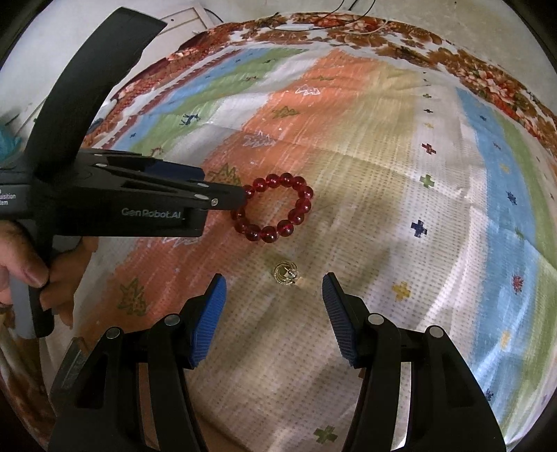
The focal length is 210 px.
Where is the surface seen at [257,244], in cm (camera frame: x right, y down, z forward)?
(-1.6, 1.3, 17.1)

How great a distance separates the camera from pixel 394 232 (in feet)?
0.512

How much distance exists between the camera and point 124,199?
0.066 meters

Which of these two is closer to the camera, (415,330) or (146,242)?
(415,330)

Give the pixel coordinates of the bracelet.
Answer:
(274, 208)

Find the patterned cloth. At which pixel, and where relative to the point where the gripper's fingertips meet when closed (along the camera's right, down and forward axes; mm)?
[383,156], offset (109, -111, 66)

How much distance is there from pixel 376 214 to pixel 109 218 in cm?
18.1

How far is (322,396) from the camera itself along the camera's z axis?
107mm

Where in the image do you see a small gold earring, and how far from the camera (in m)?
(285,274), 0.155 m

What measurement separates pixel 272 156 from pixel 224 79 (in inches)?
11.81

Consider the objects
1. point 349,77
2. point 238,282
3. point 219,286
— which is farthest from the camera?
point 349,77

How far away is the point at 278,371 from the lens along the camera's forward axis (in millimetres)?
120

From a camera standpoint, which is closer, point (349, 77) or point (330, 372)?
point (330, 372)

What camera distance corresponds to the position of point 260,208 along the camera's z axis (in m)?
0.189

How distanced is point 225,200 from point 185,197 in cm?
5.4

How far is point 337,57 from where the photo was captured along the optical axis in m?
0.360

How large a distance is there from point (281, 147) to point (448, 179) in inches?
7.45

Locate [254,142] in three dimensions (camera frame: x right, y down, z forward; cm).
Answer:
(-2.8, -10.1, 23.8)

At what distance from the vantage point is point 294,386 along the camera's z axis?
113 mm

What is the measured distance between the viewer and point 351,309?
8.4 cm
